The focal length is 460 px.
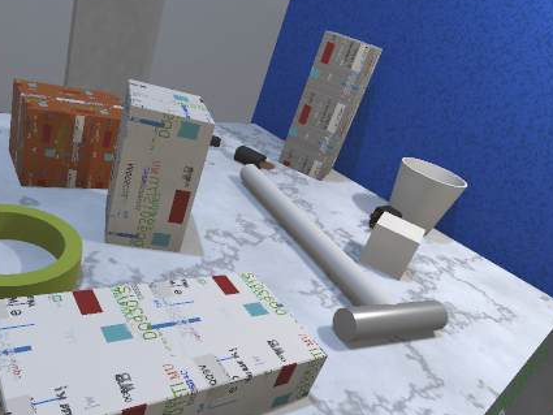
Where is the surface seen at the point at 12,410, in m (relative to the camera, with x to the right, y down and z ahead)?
(-0.110, 0.084, 0.180)

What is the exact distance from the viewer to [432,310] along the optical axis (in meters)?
0.410

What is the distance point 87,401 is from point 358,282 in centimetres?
27.2

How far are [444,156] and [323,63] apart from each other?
21.1cm

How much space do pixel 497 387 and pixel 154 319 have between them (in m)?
0.290

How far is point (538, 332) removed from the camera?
0.498 meters

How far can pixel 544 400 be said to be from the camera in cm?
21.6

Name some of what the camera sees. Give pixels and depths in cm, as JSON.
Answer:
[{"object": "box", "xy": [328, 104], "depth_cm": 67.0}, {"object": "hammer", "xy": [348, 275], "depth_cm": 42.7}, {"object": "cup", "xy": [424, 193], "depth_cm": 59.9}]

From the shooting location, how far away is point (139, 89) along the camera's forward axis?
37.2 cm

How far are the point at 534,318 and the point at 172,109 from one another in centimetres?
44.4

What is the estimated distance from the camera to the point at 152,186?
0.364 m

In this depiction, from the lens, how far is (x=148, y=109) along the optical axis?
334mm

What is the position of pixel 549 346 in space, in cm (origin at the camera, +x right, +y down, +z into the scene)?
(12.8, 6.6, 22.7)

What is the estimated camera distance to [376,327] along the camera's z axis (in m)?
0.366

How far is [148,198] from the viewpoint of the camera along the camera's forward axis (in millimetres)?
367
